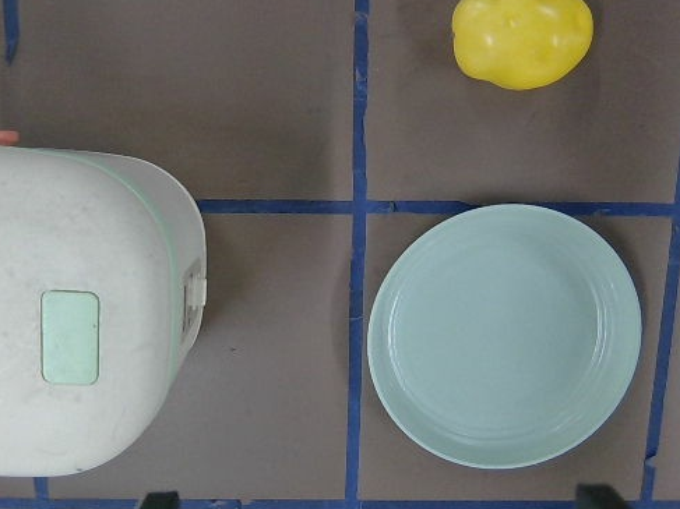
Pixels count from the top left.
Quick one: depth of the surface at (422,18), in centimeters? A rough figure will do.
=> roughly 45 cm
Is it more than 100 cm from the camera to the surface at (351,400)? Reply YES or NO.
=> NO
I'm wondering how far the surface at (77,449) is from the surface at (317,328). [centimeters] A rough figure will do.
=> roughly 21 cm
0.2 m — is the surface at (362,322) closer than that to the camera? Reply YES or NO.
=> NO
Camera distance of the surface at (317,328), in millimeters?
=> roughly 490 mm
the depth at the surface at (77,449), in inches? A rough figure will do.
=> roughly 12 in
